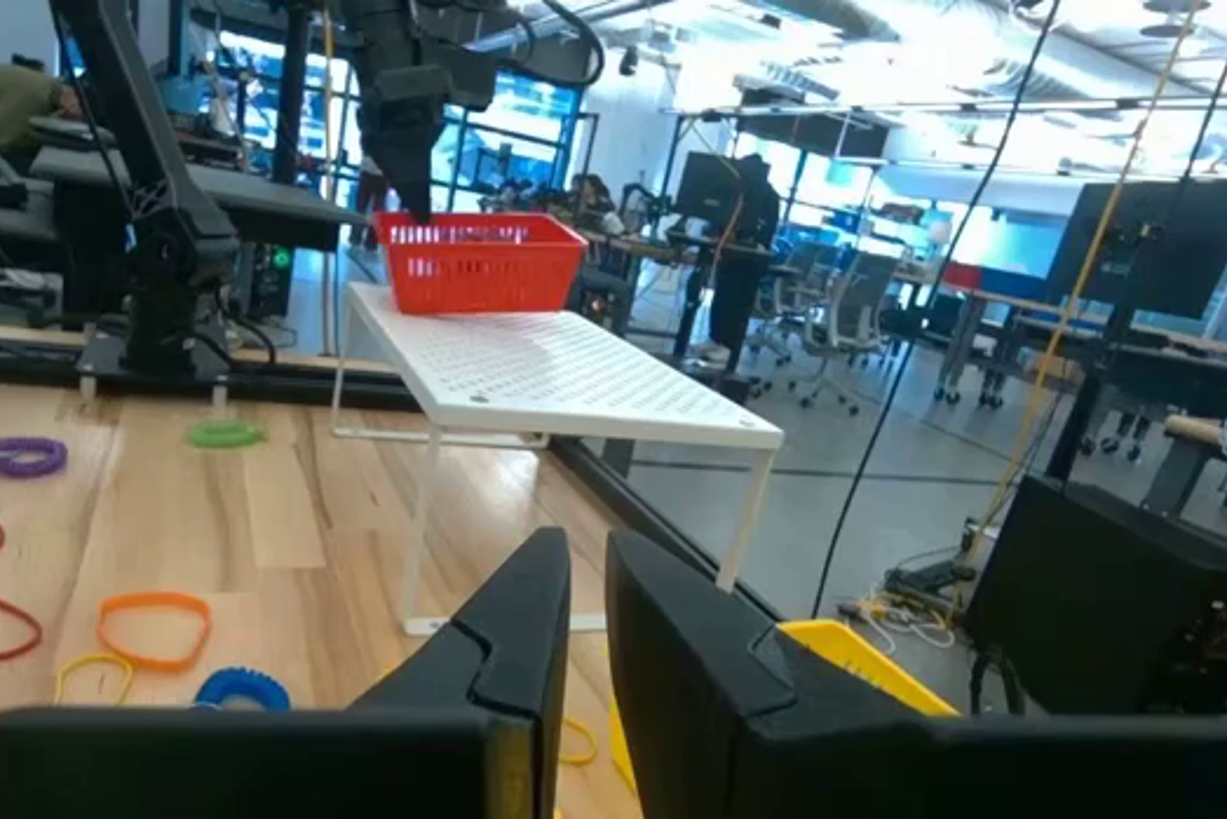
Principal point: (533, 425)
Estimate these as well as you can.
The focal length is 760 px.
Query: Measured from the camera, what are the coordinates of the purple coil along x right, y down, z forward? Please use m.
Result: (-0.351, 0.019, 0.523)
